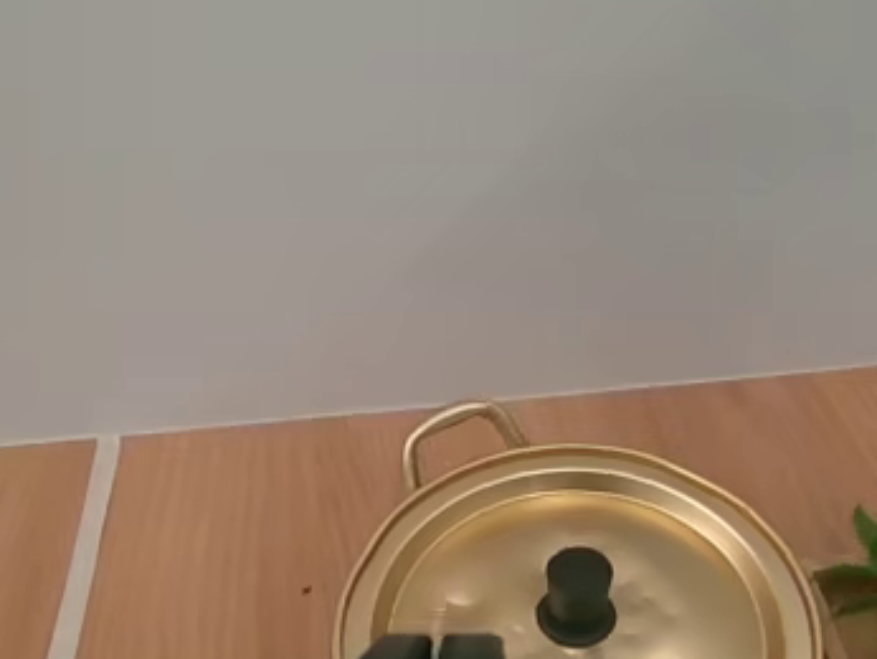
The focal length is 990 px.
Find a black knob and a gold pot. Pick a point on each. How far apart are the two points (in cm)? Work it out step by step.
Black knob: at (574, 609), depth ≈ 32.8 cm
Gold pot: at (655, 612), depth ≈ 34.8 cm
Gap in the image plane ≈ 3.0 cm
Depth gap = 34.8 − 32.8 = 2.0 cm
Total distance = √(gap in the image plane² + depth gap²) = √(3.0² + 2.0²) = 3.6 cm
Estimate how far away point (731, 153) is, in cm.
45.4
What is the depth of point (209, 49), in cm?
38.9
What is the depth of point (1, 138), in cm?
40.1
